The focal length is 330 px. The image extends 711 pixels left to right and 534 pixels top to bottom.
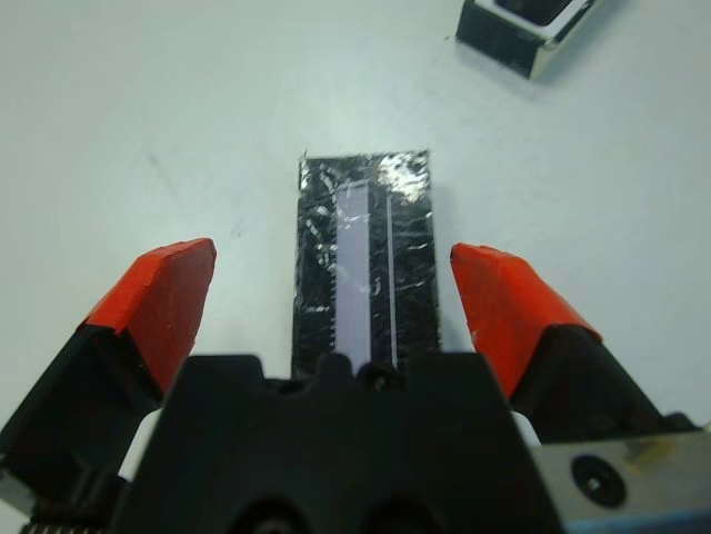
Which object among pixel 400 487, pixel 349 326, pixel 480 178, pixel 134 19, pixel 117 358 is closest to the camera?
pixel 400 487

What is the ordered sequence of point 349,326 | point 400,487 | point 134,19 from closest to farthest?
point 400,487, point 349,326, point 134,19

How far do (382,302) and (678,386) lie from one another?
125 millimetres

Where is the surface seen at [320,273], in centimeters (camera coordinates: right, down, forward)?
(-0.5, -0.3, 12.7)

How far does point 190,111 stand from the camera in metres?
0.180

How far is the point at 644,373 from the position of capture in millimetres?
131

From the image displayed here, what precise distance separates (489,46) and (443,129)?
4.8 centimetres

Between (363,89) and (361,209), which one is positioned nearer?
(361,209)

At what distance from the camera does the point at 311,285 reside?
127 mm

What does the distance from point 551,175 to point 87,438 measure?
0.190m

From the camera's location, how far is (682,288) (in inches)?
5.37

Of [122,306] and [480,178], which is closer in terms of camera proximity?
[122,306]

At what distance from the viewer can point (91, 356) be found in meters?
0.069

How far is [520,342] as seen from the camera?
0.081 meters

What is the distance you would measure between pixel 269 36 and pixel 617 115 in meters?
0.184

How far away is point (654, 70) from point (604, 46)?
0.090 feet

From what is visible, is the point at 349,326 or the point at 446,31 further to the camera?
the point at 446,31

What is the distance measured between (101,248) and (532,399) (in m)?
0.192

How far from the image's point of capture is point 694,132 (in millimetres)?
151

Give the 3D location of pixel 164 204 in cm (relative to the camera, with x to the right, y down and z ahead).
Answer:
(-8.6, -3.8, 17.0)

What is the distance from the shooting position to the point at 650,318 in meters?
0.135

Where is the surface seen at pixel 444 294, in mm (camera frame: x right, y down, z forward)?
(49, 6, 147)

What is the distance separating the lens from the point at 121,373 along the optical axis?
76 millimetres
